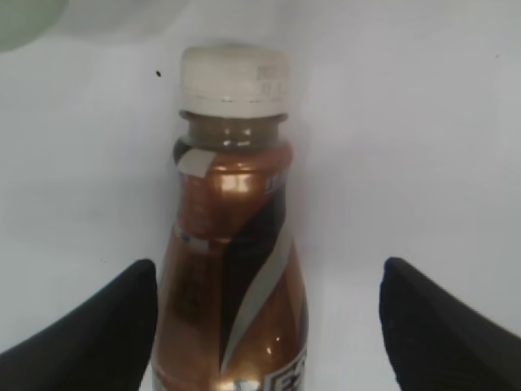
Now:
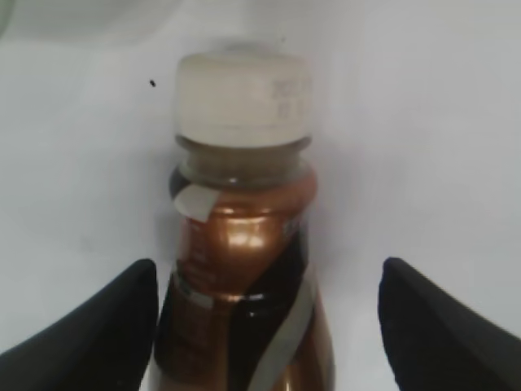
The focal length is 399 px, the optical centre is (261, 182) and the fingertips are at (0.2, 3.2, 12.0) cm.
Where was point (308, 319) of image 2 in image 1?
[285, 265]
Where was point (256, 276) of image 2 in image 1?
[244, 222]
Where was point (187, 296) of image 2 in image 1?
[187, 243]
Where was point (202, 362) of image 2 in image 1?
[200, 296]
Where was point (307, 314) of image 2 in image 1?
[284, 260]
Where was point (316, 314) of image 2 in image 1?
[291, 261]
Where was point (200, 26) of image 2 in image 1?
[200, 27]
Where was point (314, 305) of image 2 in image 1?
[290, 256]
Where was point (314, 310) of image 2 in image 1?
[290, 260]
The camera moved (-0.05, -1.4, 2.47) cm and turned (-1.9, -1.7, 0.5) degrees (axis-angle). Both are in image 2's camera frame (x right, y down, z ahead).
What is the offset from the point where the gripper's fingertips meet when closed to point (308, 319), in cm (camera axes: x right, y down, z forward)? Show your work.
Match in image 1: (285, 265)
Lens distortion: small
With the camera's turn undone = (285, 265) rotated by (1.9, 1.7, -0.5) degrees = (297, 251)
Disparity in y = 251 - 319 = -68 px
Pixels from centre = 251 - 182 = 69 px
Depth = (focal length * move down - pixels from centre * move ahead) / disparity = (399 * (-1.4) - 69 * 2.47) / (-68) = (-558.6 - 170.43) / (-68) = -729.03 / (-68) = 10.7 cm
Right of the camera = (x - centre x) * depth / focal length = (308 - 261) * 10.7 / 399 = 1.3 cm
Down from the camera = (y - centre y) * depth / focal length = (319 - 182) * 10.7 / 399 = 3.7 cm
From the fingertips = (right, down, depth) - fingertips = (1.3, 3.7, 10.7) - (0.2, 3.2, 12.0) = (1.1, 0.5, -1.3) cm
Would closing now pinch that exact spot? yes
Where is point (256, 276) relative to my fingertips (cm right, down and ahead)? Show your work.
Match in image 1: (244, 222)
Lens distortion: small
With the camera's turn undone = (244, 222) rotated by (1.9, 1.7, -0.5) degrees = (256, 209)
Disparity in y = 209 - 276 = -67 px
Pixels from centre = 209 - 182 = 27 px
Depth = (focal length * move down - pixels from centre * move ahead) / disparity = (399 * (-1.4) - 27 * 2.47) / (-67) = (-558.6 - 66.69) / (-67) = -625.29 / (-67) = 9.3 cm
Right of the camera = (x - centre x) * depth / focal length = (256 - 261) * 9.3 / 399 = -0.1 cm
Down from the camera = (y - centre y) * depth / focal length = (276 - 182) * 9.3 / 399 = 2.2 cm
From the fingertips = (right, down, depth) - fingertips = (-0.1, 2.2, 9.3) - (0.2, 3.2, 12.0) = (-0.3, -1.0, -2.7) cm
Would closing now pinch that exact spot? no
